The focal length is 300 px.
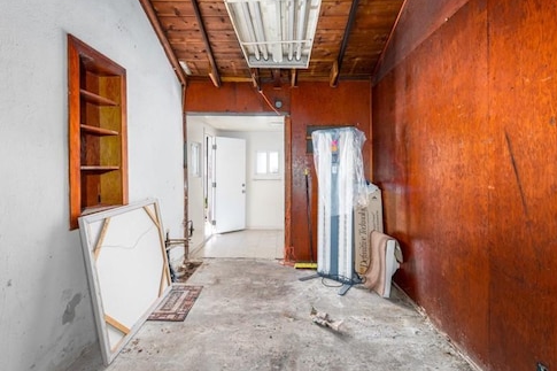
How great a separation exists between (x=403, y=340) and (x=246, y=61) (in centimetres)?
309

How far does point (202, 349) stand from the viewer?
2081mm

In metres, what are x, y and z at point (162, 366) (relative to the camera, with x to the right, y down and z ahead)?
(-0.72, 1.11, 1.90)

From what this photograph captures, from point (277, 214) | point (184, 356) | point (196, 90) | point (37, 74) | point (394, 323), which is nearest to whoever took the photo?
point (37, 74)

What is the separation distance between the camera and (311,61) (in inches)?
139

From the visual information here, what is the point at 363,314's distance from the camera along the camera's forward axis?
2598 mm

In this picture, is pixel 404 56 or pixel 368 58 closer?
pixel 404 56

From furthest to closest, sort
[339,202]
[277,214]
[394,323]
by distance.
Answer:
1. [277,214]
2. [339,202]
3. [394,323]

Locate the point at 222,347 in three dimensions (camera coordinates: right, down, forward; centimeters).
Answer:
(-38, 110, 211)

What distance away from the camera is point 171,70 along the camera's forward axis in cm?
352

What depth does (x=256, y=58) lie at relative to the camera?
3110mm

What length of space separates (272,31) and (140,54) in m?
1.23

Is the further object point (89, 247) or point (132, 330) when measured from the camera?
point (132, 330)

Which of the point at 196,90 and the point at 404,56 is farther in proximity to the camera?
the point at 196,90

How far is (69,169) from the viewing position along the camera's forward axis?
6.16ft

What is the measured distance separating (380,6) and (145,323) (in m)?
3.40

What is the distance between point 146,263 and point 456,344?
2382 millimetres

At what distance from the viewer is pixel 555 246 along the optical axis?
1.31 meters

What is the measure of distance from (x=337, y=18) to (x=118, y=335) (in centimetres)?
318

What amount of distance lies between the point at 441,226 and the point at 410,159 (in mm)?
724

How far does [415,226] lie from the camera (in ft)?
8.67

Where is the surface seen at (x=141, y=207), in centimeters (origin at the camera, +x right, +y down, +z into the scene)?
(-119, 18, 263)

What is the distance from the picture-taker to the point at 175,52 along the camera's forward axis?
3.39 m
